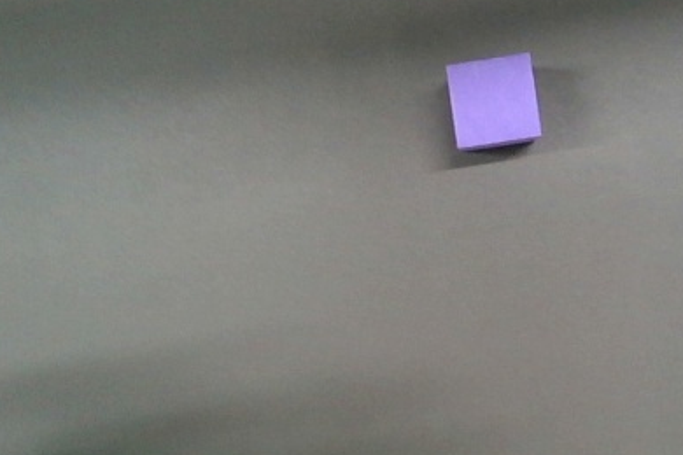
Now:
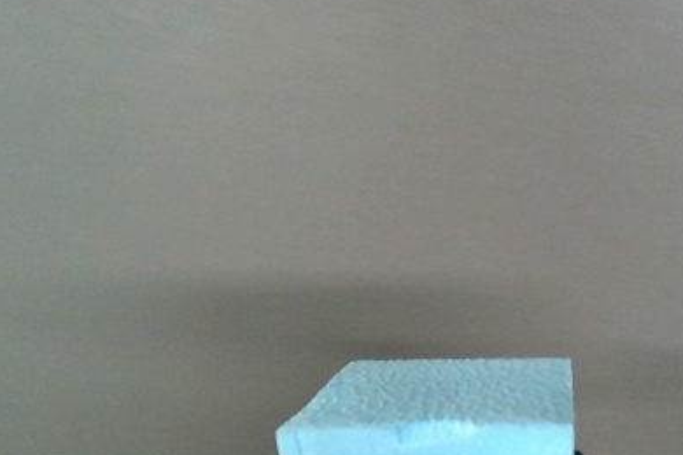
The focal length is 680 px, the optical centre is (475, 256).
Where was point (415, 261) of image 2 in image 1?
[405, 337]
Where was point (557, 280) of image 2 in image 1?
[485, 333]
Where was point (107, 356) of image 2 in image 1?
[226, 427]
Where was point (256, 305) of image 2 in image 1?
[315, 379]
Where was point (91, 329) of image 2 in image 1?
[214, 413]
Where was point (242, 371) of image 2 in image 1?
[312, 420]
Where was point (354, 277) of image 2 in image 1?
[371, 352]
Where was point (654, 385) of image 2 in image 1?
[549, 381]
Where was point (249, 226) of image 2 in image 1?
[305, 334]
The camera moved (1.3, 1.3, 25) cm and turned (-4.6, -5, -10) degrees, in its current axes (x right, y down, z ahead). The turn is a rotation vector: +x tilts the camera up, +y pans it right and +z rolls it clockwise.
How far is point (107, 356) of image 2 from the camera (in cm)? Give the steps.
Same point in image 1: (226, 427)
Lens distortion: small
Corrected for the turn = (226, 427) rotated by (4.6, 5, 10) degrees = (274, 328)
Shift in x = 274 − 107 = 167 px
Pixels from centre = 274 − 475 = -201 px
Depth = (focal length × move right − pixels from centre × move ahead) / shift = (680 × 1.3 − (-201) × 25) / 167 = (884 − (-5025)) / 167 = 5909 / 167 = 35.4 cm
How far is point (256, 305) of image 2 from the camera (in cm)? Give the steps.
Same point in image 1: (315, 379)
Lens distortion: small
Corrected for the turn = (315, 379) rotated by (4.6, 5, 10) degrees = (364, 298)
Shift in x = 364 − 256 = 108 px
Pixels from centre = 364 − 475 = -111 px
Depth = (focal length × move right − pixels from centre × move ahead) / shift = (680 × 1.3 − (-111) × 25) / 108 = (884 − (-2775)) / 108 = 3659 / 108 = 33.9 cm
